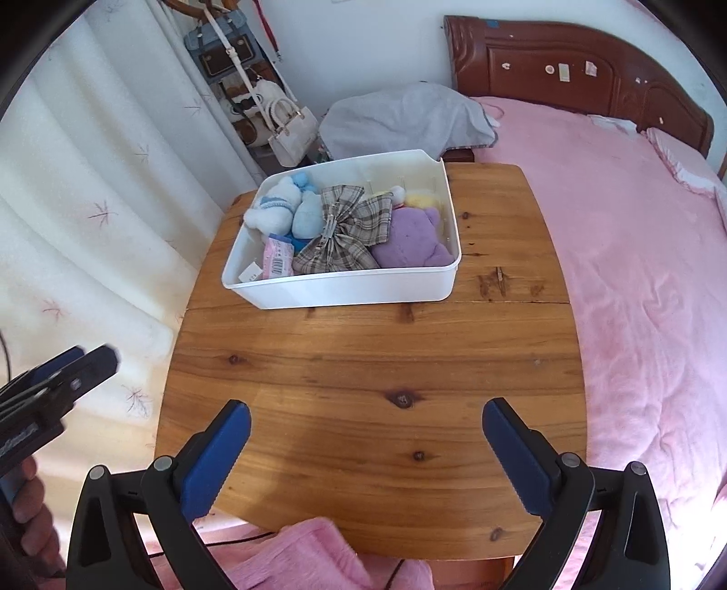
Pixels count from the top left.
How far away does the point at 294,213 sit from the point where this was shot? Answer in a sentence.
It's about 41.3 cm away.
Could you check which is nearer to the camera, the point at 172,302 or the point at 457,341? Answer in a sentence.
The point at 457,341 is closest.
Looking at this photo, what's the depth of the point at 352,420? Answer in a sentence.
I'd estimate 31.8 cm.
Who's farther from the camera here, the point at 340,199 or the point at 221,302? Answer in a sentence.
The point at 221,302 is more distant.
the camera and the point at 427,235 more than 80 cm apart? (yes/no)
No.
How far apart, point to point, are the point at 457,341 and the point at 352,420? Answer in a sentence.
My estimate is 15.9 cm.
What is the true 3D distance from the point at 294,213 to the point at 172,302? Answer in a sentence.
It comes to 35.8 cm.
